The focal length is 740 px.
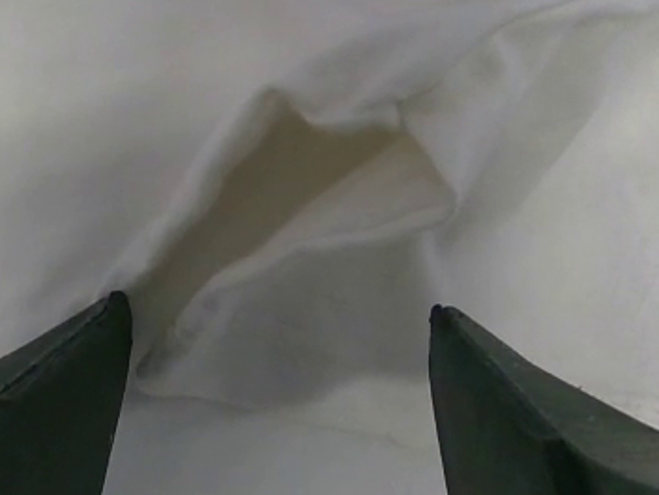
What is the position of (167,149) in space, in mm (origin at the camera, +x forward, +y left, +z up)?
(146, 33, 20)

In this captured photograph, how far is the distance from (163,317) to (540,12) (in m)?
0.106

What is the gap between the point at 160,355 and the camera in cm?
15.6

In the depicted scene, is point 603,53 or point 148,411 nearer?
point 148,411

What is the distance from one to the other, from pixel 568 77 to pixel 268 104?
7.8 cm

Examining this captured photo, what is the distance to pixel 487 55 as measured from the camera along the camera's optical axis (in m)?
0.163

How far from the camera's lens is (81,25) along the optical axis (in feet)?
0.440

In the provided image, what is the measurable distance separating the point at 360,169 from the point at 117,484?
0.087 meters

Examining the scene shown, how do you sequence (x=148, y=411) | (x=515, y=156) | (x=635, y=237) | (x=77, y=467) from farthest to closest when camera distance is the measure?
(x=635, y=237) → (x=515, y=156) → (x=148, y=411) → (x=77, y=467)

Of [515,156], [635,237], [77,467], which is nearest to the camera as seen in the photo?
[77,467]

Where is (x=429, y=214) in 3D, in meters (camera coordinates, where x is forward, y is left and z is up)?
(0.168, -0.023, 0.008)

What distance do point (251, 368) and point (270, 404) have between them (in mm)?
10

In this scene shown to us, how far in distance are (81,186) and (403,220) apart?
0.070 meters

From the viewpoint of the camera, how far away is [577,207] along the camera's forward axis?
0.622ft

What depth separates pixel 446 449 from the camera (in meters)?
0.134

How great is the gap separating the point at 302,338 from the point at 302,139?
0.045 metres

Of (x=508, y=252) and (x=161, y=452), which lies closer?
(x=161, y=452)

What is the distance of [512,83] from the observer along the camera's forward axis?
16.8 centimetres

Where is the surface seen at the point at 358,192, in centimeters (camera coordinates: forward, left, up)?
(16.2, -0.6, 1.2)

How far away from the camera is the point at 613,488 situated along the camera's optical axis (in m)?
0.062

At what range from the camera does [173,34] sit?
142mm

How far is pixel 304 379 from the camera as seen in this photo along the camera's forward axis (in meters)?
0.171
